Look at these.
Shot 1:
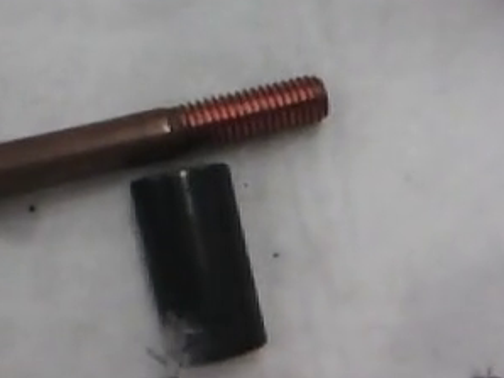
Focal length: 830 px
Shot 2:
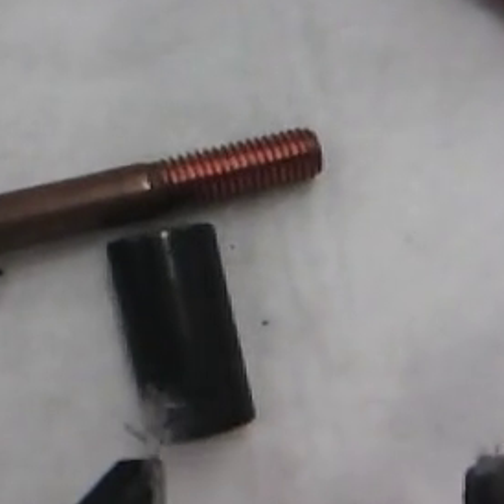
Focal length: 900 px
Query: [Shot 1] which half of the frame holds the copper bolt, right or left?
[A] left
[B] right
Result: A
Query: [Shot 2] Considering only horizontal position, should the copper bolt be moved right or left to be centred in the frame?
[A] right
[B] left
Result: A
